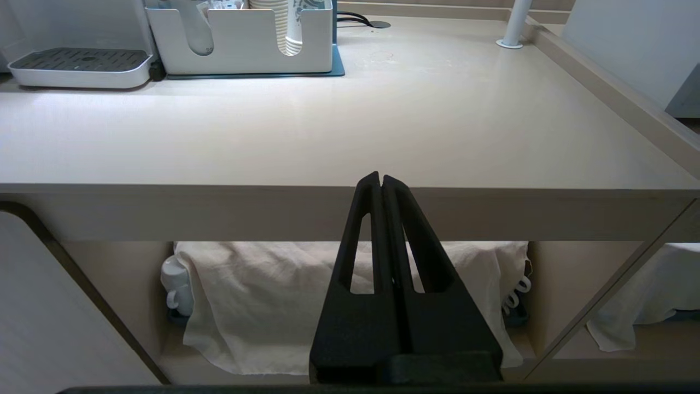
Which one is closer up, the spot at (259, 172) or the spot at (18, 337)?
The spot at (259, 172).

How far are the spot at (186, 108) and the spot at (677, 235) from each other?
718 mm.

Which one's nearer, the spot at (541, 191) or the spot at (547, 266)?
The spot at (541, 191).

